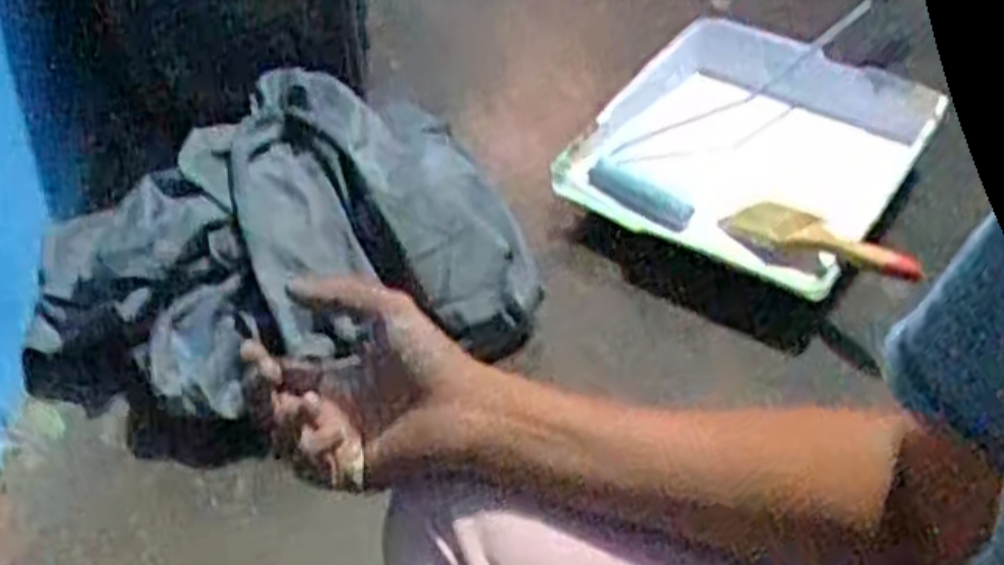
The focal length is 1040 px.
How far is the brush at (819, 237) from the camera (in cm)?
96.1
